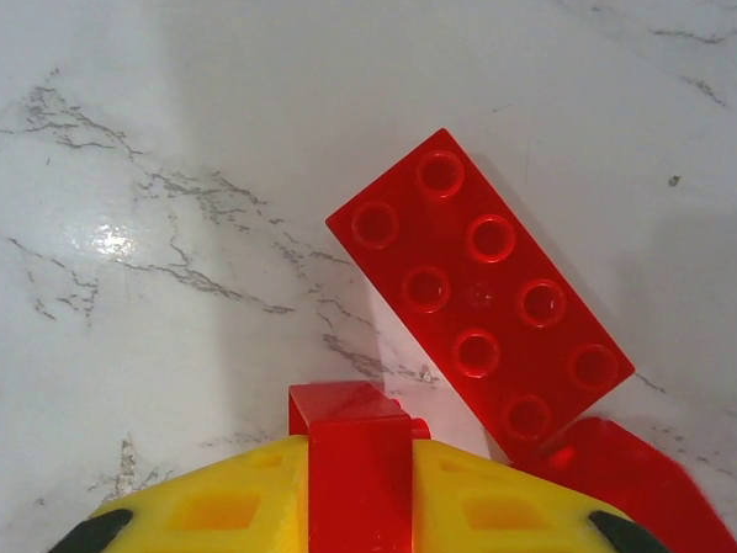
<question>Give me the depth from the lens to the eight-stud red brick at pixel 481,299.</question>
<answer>3.8 in.</answer>
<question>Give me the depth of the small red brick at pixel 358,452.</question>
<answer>3.4 in.</answer>
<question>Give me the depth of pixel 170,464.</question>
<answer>4.7 in.</answer>
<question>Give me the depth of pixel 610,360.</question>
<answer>3.7 in.</answer>
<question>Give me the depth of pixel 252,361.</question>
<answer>4.7 in.</answer>
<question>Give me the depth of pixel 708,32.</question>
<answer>4.5 in.</answer>
